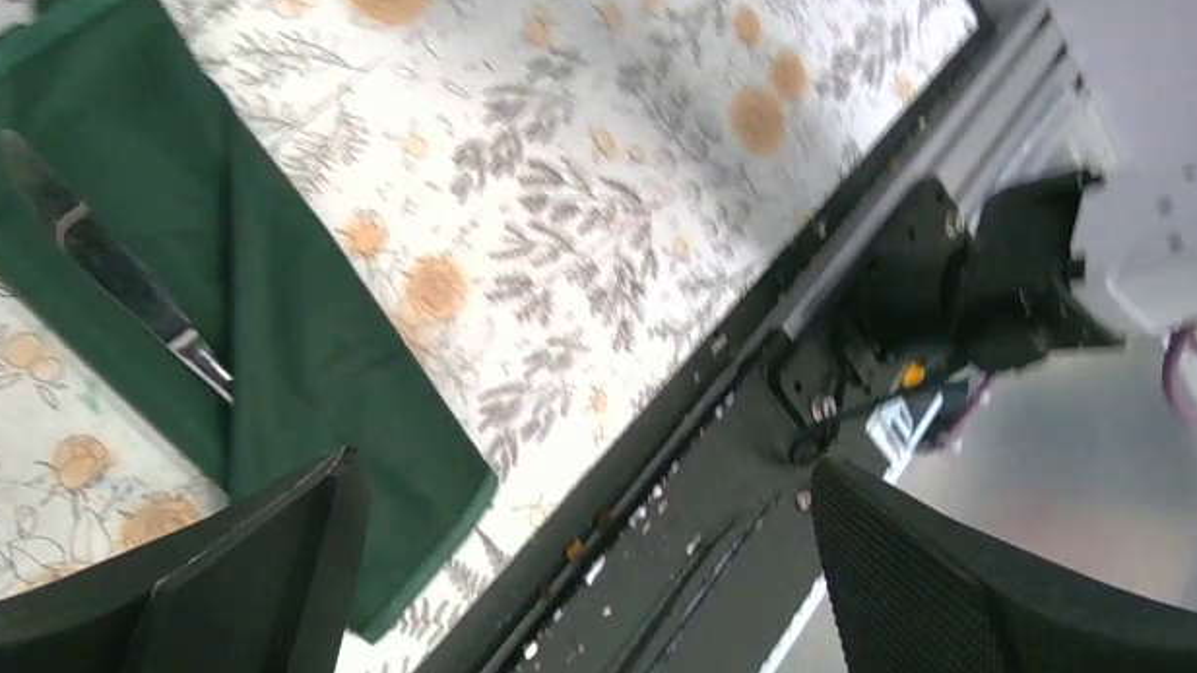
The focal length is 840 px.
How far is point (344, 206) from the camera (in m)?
0.355
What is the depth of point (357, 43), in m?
0.361
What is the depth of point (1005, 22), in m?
0.630
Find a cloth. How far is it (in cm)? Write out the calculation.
Position in the image: (86, 78)
Opposite edges: (109, 382), (315, 218)
Apparent span = sqrt((315 - 109)^2 + (382 - 218)^2) = 263 px
True span ≈ 9.7 cm
Distance from the camera = focal length * true span / apparent span = 840 * 9.7 / 263 = 31.0 cm
